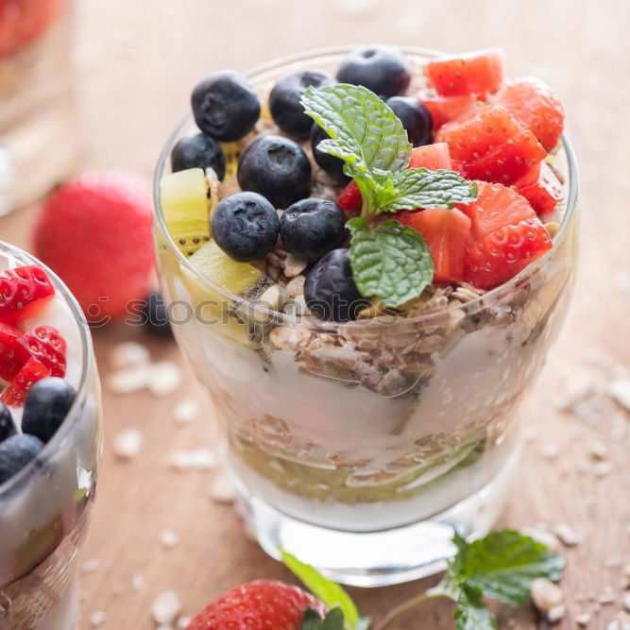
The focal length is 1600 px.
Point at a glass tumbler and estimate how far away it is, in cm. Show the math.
Location: (369, 399)
Opposite edges: (158, 255), (505, 489)
Size in pixels = √((505 - 158)² + (489 - 255)²) = 419 px
Real size ≈ 8.4 cm
Depth = focal length × real size / size in pixels = 1600 × 8.4 / 419 = 32.1 cm
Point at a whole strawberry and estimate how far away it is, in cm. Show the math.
Location: (100, 241)
Opposite edges: (89, 175), (111, 318)
Size in pixels = √((111 - 89)² + (318 - 175)²) = 145 px
Real size ≈ 3.8 cm
Depth = focal length × real size / size in pixels = 1600 × 3.8 / 145 = 41.9 cm
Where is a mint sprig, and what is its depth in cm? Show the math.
Location: (382, 187)
Opposite edges: (346, 83), (417, 295)
Size in pixels = √((417 - 346)² + (295 - 83)²) = 224 px
Real size ≈ 4.2 cm
Depth = focal length × real size / size in pixels = 1600 × 4.2 / 224 = 30.0 cm
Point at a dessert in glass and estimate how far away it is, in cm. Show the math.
Location: (343, 336)
Opposite edges: (366, 586), (369, 49)
Size in pixels = √((369 - 366)² + (586 - 49)²) = 537 px
Real size ≈ 10.5 cm
Depth = focal length × real size / size in pixels = 1600 × 10.5 / 537 = 31.3 cm
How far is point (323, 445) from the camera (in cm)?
32.1
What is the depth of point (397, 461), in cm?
32.6
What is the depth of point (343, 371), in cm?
29.9
